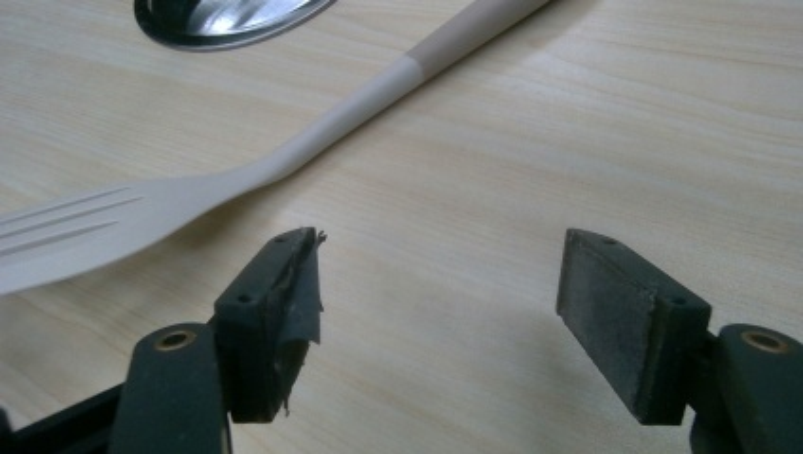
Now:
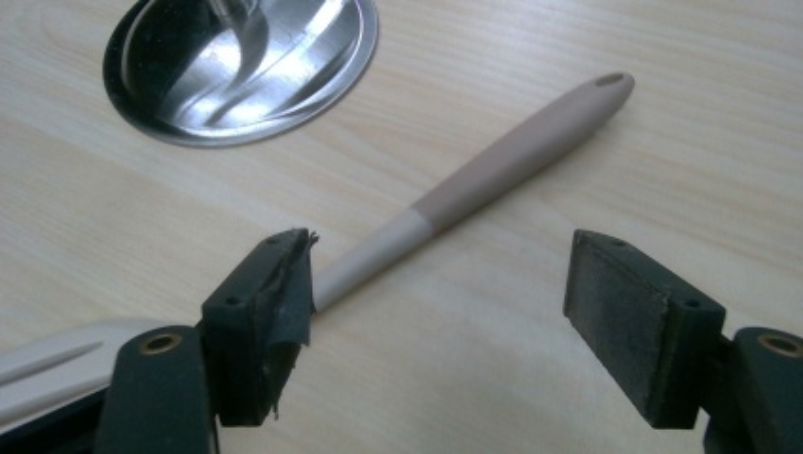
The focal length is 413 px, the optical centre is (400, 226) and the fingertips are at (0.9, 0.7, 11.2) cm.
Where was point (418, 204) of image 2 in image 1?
[408, 55]
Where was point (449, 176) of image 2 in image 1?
[435, 30]
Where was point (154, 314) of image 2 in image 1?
[176, 176]
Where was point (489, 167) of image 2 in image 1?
[475, 16]
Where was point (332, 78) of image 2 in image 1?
out of view
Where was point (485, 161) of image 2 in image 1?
[471, 13]
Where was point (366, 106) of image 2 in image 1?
[364, 0]
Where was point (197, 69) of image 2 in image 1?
out of view
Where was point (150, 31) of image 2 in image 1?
out of view
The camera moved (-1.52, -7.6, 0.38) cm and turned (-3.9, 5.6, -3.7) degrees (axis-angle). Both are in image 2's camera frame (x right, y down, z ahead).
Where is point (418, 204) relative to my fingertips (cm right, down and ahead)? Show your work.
Same point in image 1: (408, 55)
Lens distortion: small
Corrected for the turn = (408, 55) rotated by (3.9, -5.6, 3.7) degrees = (380, 20)
Parallax in y = 20 − 204 = -184 px
Pixels from centre = 20 − 226 = -206 px
Depth = (focal length × move down − pixels from centre × move ahead) / parallax = (413 × (-7.6) − (-206) × 0.38) / (-184) = (-3138.8 − (-78.28)) / (-184) = -3060.52 / (-184) = 16.6 cm
Right of the camera = (x − centre x) × depth / focal length = (418 − 400) × 16.6 / 413 = 0.7 cm
Down from the camera = (y − centre y) × depth / focal length = (204 − 226) × 16.6 / 413 = -0.9 cm
Offset = (right, down, depth) − fingertips = (0.7, -0.9, 16.6) − (0.9, 0.7, 11.2) = (-0.2, -1.6, 5.4) cm
Between the fingers? no
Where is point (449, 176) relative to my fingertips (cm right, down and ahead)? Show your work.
Same point in image 1: (435, 30)
Lens distortion: small
Corrected for the turn = (435, 30) rotated by (3.9, -5.6, 3.7) degrees = (409, -3)
Parallax in y = -3 − 176 = -179 px
Pixels from centre = -3 − 226 = -229 px
Depth = (focal length × move down − pixels from centre × move ahead) / parallax = (413 × (-7.6) − (-229) × 0.38) / (-179) = (-3138.8 − (-87.02)) / (-179) = -3051.78 / (-179) = 17.0 cm
Right of the camera = (x − centre x) × depth / focal length = (449 − 400) × 17.0 / 413 = 2.0 cm
Down from the camera = (y − centre y) × depth / focal length = (176 − 226) × 17.0 / 413 = -2.1 cm
Offset = (right, down, depth) − fingertips = (2.0, -2.1, 17.0) − (0.9, 0.7, 11.2) = (1.1, -2.8, 5.8) cm
Between the fingers? no
